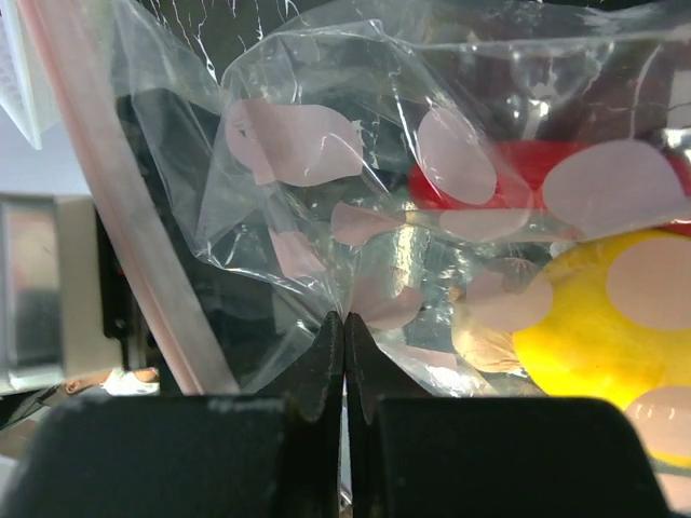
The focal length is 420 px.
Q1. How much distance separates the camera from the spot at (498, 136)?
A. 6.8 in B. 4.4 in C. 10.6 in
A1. A. 6.8 in

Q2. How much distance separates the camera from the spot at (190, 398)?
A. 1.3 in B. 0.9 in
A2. A. 1.3 in

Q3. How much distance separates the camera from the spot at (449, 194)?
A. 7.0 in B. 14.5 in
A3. A. 7.0 in

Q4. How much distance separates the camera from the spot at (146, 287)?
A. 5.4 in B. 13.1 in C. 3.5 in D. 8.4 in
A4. A. 5.4 in

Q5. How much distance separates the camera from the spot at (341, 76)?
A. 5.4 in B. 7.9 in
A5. B. 7.9 in

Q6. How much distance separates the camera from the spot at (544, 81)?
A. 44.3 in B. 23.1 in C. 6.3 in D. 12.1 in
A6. C. 6.3 in

